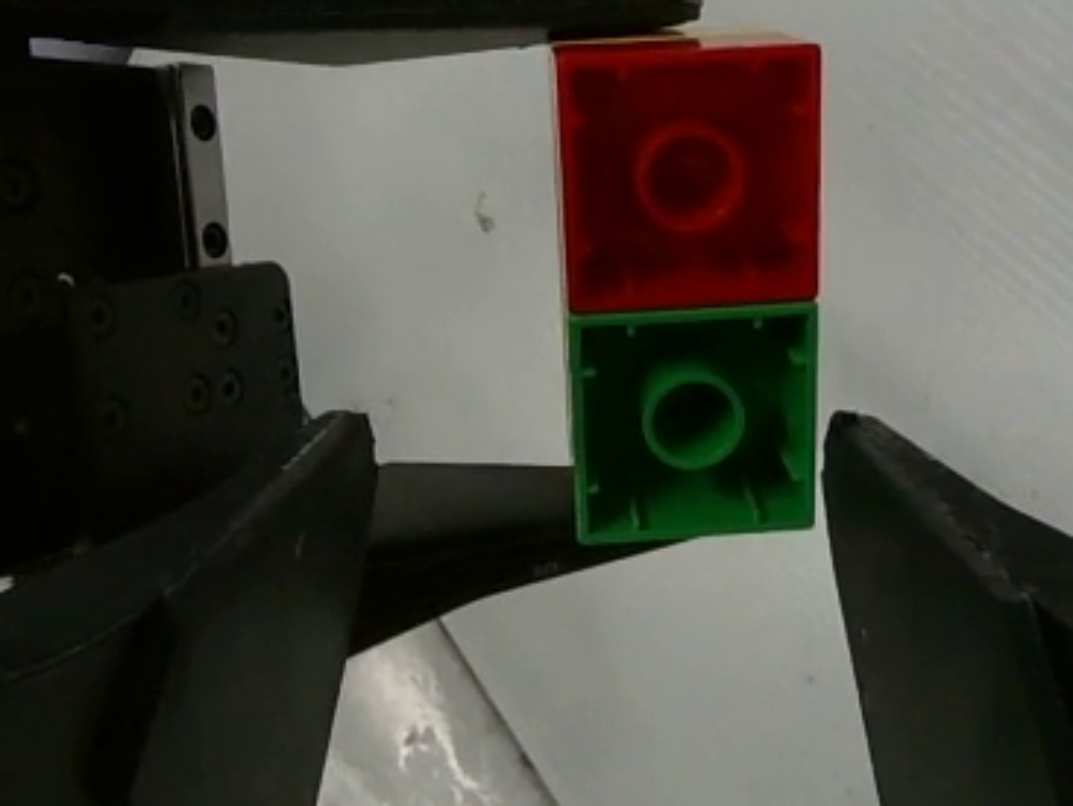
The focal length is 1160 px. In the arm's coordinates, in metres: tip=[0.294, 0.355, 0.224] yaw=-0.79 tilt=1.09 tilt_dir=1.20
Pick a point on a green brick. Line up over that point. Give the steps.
Green brick: pixel (693, 403)
Where the gripper would land: (605, 434)
Gap right in the picture ~ 0.007 m
Gap up in the picture ~ 0.003 m
Picture right, in the arm's axes = (cos(yaw), sin(yaw)) = (cos(-0.79), sin(-0.79)) = (0.704, -0.710)
Picture up, in the arm's axes = (-sin(yaw), cos(yaw)) = (0.710, 0.704)
Move = gap right * picture right + gap up * picture up = 0.007 * (0.704, -0.710) + 0.003 * (0.710, 0.704) = (0.007, -0.003) m
Target = tip + move = (0.294, 0.355) + (0.007, -0.003) = (0.301, 0.352) m
Distance to move = sqrt(0.007**2 + (-0.003)**2) = 0.008 m
Lined up already (within 0.02 m)? 0.008 < 0.02, so yes
